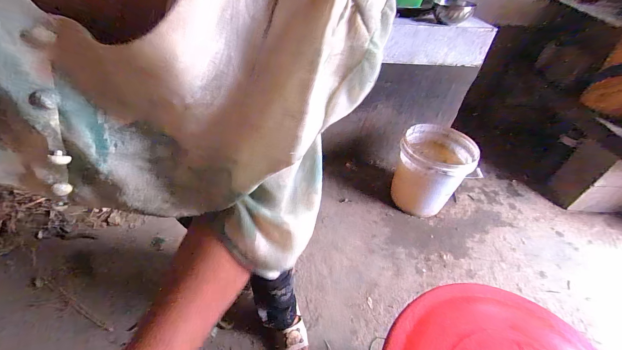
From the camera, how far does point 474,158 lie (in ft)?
3.701

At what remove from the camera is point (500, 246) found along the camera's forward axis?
1283 mm

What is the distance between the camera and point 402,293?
103.0 centimetres

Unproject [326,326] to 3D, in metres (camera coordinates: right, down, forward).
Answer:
(0.054, 0.538, 0.949)

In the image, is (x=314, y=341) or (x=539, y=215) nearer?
(x=314, y=341)

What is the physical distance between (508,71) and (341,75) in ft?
4.244

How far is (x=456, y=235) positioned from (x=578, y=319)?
505 millimetres

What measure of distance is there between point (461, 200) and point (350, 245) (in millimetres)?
764

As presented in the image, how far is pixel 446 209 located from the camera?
4.424 feet

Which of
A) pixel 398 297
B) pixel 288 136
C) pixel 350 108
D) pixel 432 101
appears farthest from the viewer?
pixel 432 101

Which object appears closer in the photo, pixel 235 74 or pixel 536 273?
pixel 235 74

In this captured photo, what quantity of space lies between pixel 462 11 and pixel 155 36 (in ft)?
4.384

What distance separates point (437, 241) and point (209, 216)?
1.240 m

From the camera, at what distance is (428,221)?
1.314m

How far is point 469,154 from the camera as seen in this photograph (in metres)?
1.164

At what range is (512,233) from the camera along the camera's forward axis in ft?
4.270

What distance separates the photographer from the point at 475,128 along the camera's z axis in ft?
3.973

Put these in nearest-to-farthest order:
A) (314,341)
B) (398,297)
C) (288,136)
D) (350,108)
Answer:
(288,136) < (350,108) < (314,341) < (398,297)

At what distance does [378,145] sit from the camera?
1569mm

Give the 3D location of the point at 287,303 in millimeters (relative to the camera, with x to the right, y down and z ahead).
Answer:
(-76, 421, 871)

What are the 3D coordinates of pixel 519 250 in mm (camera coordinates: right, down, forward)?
(945, 340, 1208)

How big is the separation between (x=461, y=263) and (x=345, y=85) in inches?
47.59

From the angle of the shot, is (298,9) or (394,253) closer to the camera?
(298,9)
